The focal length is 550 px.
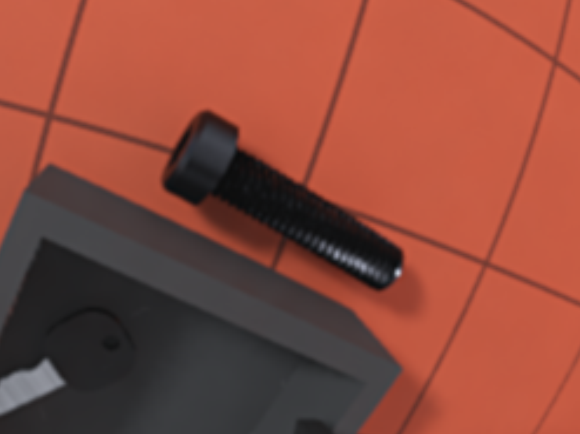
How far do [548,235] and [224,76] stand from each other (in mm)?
102

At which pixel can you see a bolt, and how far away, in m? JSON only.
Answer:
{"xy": [275, 200], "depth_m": 0.110}

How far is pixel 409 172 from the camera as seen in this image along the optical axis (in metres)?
0.133

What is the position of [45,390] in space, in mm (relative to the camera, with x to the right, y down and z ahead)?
(-56, 41, 115)

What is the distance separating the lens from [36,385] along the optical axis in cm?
11.4

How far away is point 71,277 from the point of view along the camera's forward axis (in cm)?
11.3

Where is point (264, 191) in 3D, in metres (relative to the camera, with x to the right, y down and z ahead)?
(-0.005, -0.005, 0.108)

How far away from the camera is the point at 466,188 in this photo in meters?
0.139

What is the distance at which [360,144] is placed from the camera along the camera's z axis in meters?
0.127

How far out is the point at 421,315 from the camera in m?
0.144

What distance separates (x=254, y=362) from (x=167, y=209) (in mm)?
43

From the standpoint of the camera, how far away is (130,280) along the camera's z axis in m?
0.117

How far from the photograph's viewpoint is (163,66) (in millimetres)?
111
